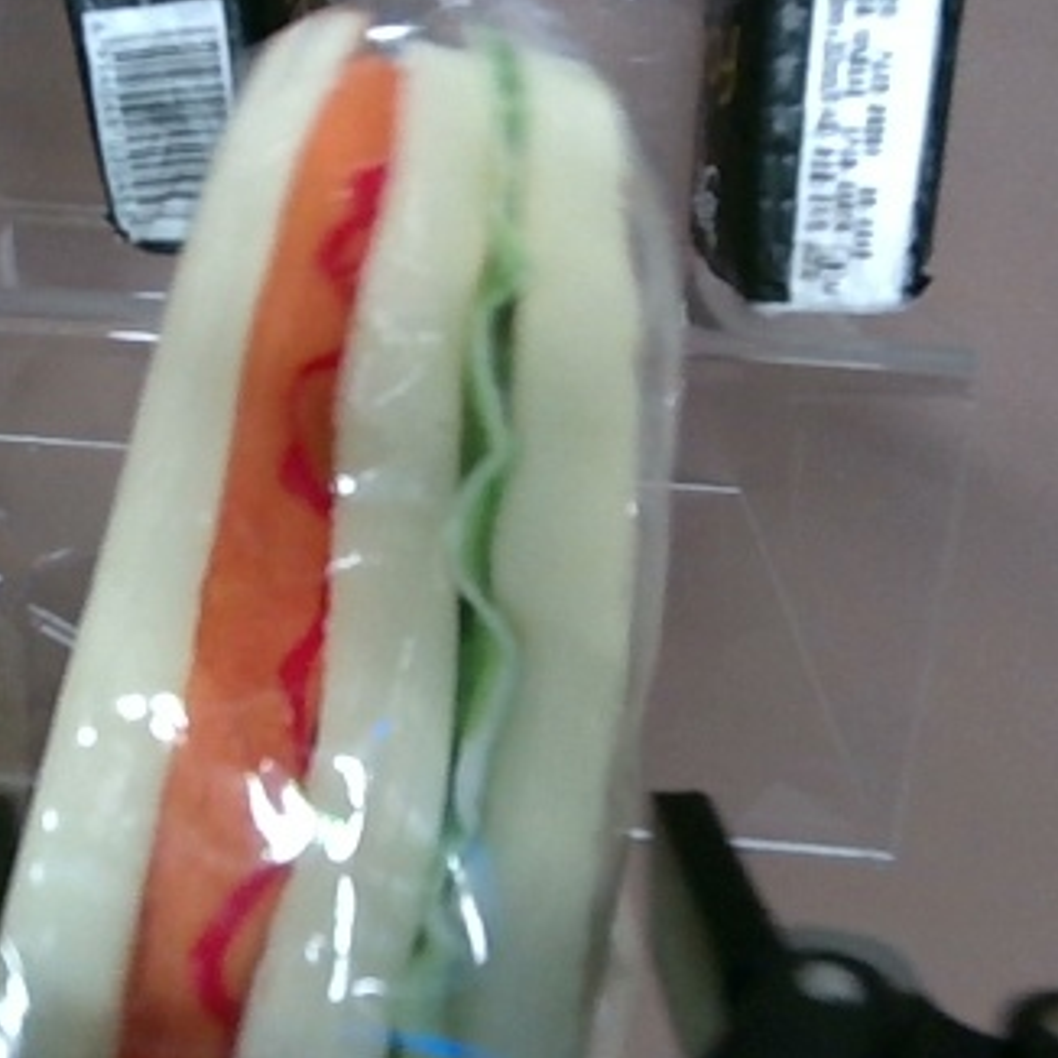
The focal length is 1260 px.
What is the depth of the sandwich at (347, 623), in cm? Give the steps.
Real span ≈ 5.2 cm
Endpoints: (96, 577), (648, 679)
Span in pixels = sqrt((648 - 96)^2 + (679 - 577)^2) = 561 px
Depth = focal length * real span / span in pixels = 1260 * 5.2 / 561 = 11.7 cm
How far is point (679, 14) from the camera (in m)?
0.283
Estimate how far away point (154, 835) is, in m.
0.107
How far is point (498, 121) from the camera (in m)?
0.132
